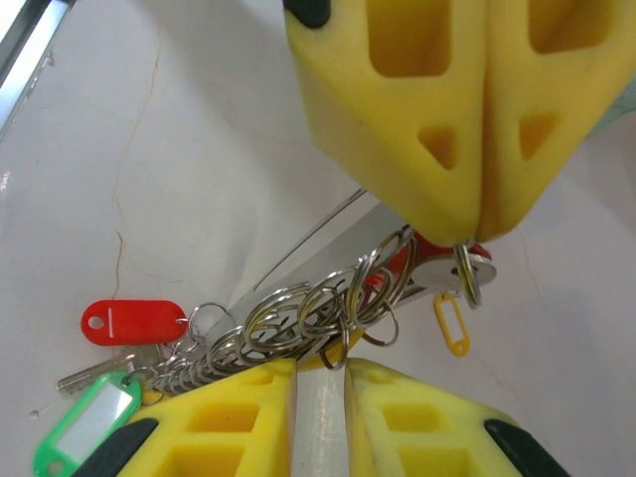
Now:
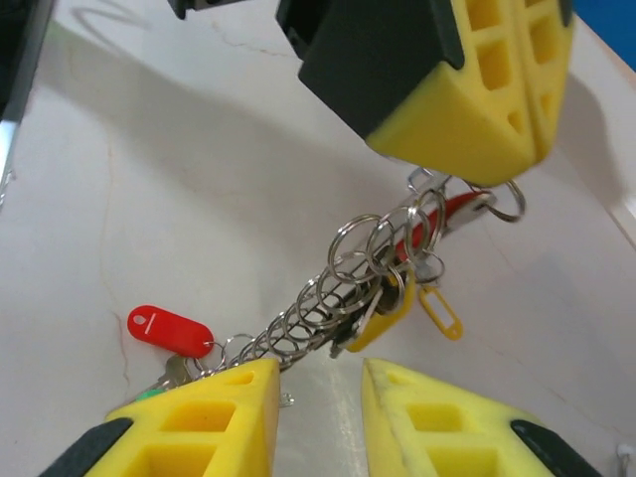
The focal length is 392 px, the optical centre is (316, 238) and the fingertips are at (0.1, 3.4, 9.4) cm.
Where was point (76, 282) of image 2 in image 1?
[88, 190]
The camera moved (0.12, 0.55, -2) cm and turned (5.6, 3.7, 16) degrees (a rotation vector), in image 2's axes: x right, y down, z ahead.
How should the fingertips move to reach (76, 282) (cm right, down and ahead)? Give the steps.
Match in image 1: (88, 190)
Lens distortion: small
Without the rotation = (88, 190) rotated by (-5.6, -3.7, -16) degrees = (54, 298)
Shift in x = 54 - 76 = -22 px
Pixels from centre = 54 - 316 = -262 px
Depth = (focal length * move right - pixels from centre * move ahead) / shift = (392 * 0.12 - (-262) * (-2)) / (-22) = (47.04 - 524) / (-22) = -476.96 / (-22) = 21.7 cm
Right of the camera = (x - centre x) * depth / focal length = (76 - 316) * 21.7 / 392 = -13.3 cm
Down from the camera = (y - centre y) * depth / focal length = (282 - 238) * 21.7 / 392 = 2.4 cm
Offset = (right, down, depth) - fingertips = (-13.3, 2.4, 21.7) - (0.1, 3.4, 9.4) = (-13.4, -1.0, 12.3) cm
Between the fingers? no
